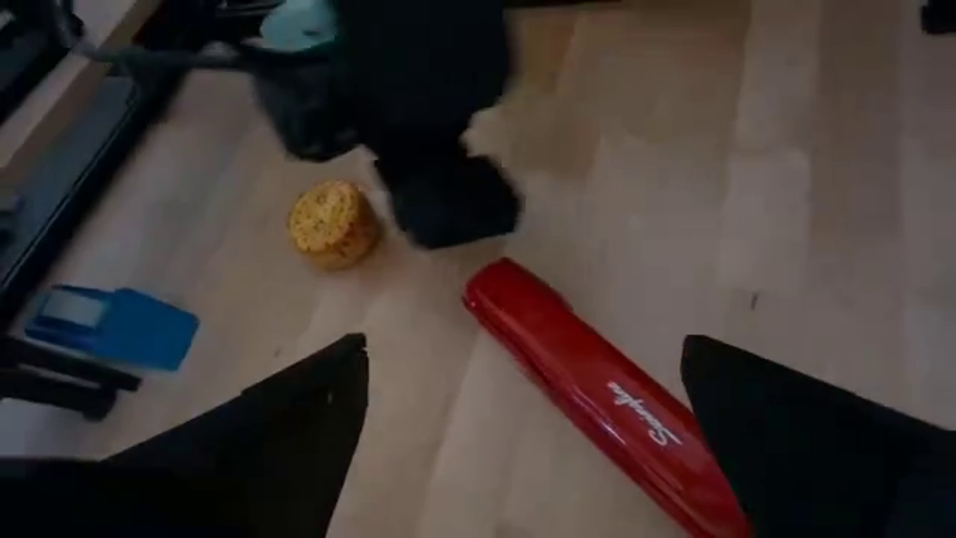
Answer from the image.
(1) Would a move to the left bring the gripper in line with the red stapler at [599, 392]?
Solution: No
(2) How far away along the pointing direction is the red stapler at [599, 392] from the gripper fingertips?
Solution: Approximately 9.3 centimeters.
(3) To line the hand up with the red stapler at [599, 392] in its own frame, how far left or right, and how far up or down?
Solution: 4.4 centimeters right; 7.1 centimeters down.
